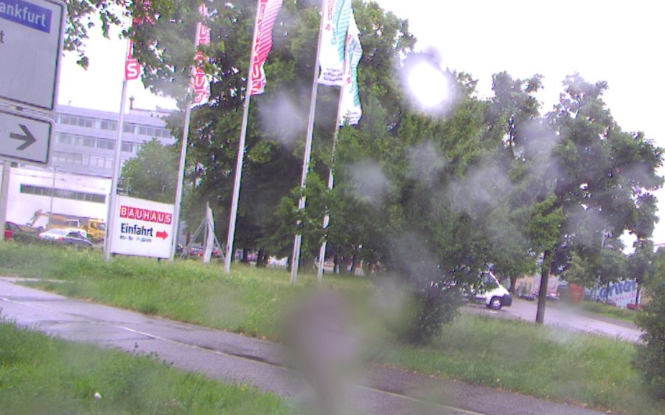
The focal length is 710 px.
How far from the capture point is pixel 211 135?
2154 inches

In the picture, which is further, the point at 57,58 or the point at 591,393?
the point at 591,393

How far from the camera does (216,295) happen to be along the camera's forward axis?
57.8ft

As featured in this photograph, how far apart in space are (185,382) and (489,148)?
7705 millimetres

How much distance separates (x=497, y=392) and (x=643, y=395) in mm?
2314

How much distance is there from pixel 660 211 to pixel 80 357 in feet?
55.8

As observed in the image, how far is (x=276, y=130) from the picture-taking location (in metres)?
47.8

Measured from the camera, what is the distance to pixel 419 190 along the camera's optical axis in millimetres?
11653

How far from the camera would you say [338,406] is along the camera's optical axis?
774 centimetres

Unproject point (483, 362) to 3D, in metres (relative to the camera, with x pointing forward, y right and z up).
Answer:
(11.74, 2.56, -2.52)

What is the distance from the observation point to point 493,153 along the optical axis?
13.1 metres

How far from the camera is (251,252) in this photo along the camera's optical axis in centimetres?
5633

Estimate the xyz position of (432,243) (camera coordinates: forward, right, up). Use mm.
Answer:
(12089, 1700, -580)

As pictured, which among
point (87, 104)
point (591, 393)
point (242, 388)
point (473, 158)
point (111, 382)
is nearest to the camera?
point (111, 382)

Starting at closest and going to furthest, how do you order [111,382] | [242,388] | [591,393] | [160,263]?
[111,382], [242,388], [591,393], [160,263]

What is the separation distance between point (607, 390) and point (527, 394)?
5.19 ft

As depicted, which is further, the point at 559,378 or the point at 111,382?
the point at 559,378

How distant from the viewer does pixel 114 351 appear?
29.6 feet

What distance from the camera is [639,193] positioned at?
2000 cm

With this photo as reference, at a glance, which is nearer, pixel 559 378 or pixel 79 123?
pixel 79 123

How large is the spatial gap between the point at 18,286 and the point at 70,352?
10.4m

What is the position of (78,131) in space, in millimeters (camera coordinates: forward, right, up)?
(8467, -2651, 744)

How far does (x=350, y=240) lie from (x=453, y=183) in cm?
225
